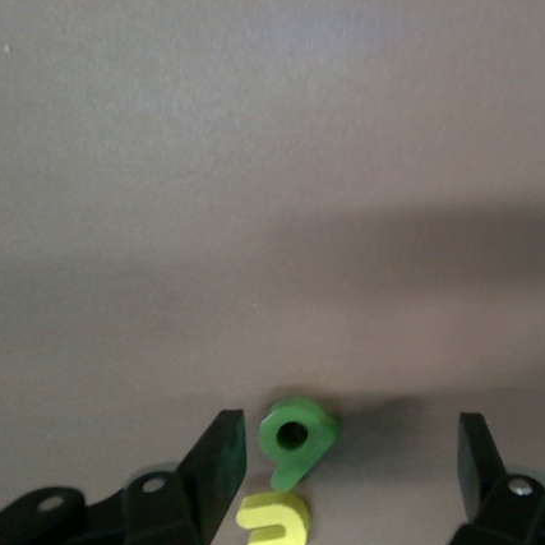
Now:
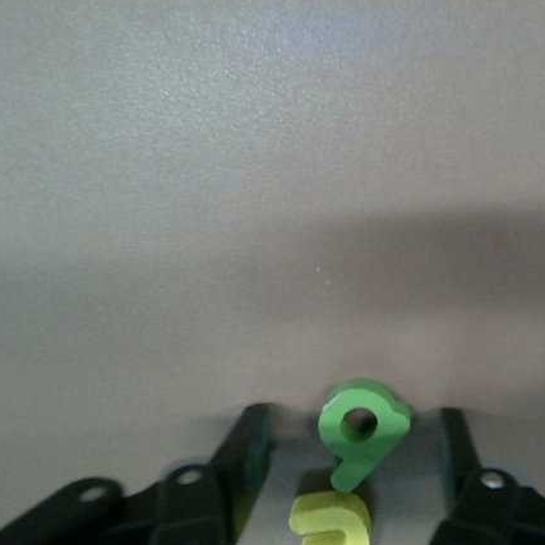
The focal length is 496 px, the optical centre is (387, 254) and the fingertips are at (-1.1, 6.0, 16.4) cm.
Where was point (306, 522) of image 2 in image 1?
[252, 518]
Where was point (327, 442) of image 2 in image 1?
[265, 450]
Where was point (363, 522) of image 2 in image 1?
[300, 517]
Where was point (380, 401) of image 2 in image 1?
[311, 416]
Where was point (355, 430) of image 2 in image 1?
[290, 440]
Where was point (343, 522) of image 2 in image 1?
[283, 518]
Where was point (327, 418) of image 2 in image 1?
[265, 429]
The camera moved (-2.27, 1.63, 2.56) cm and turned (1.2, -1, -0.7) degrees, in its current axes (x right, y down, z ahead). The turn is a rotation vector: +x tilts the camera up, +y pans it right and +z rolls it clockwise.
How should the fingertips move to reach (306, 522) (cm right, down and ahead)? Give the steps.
In image 1: (252, 518)
Lens distortion: small
Corrected for the turn = (252, 518) rotated by (-1.2, 1, 0.7) degrees = (256, 529)
Shift in x = 256 - 306 = -50 px
Pixels from centre = 256 - 387 = -131 px
Depth = (focal length * move right - pixels from centre * move ahead) / shift = (496 * (-2.27) - (-131) * 2.56) / (-50) = (-1125.92 - (-335.36)) / (-50) = -790.56 / (-50) = 15.8 cm
Right of the camera = (x - centre x) * depth / focal length = (306 - 387) * 15.8 / 496 = -2.6 cm
Down from the camera = (y - centre y) * depth / focal length = (522 - 254) * 15.8 / 496 = 8.5 cm
From the fingertips = (right, down, depth) - fingertips = (-2.6, 8.5, 15.8) - (-1.1, 6.0, 16.4) = (-1.5, 2.5, -0.6) cm
Would the fingertips close on that exact spot? no
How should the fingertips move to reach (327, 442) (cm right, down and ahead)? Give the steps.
In image 1: (265, 450)
Lens distortion: small
Corrected for the turn = (265, 450) rotated by (-1.2, 1, 0.7) degrees = (271, 460)
Shift in x = 271 - 327 = -56 px
Pixels from centre = 271 - 387 = -116 px
Depth = (focal length * move right - pixels from centre * move ahead) / shift = (496 * (-2.27) - (-116) * 2.56) / (-56) = (-1125.92 - (-296.96)) / (-56) = -828.96 / (-56) = 14.8 cm
Right of the camera = (x - centre x) * depth / focal length = (327 - 387) * 14.8 / 496 = -1.8 cm
Down from the camera = (y - centre y) * depth / focal length = (442 - 254) * 14.8 / 496 = 5.6 cm
From the fingertips = (right, down, depth) - fingertips = (-1.8, 5.6, 14.8) - (-1.1, 6.0, 16.4) = (-0.7, -0.4, -1.6) cm
Would the fingertips close on that exact spot? yes
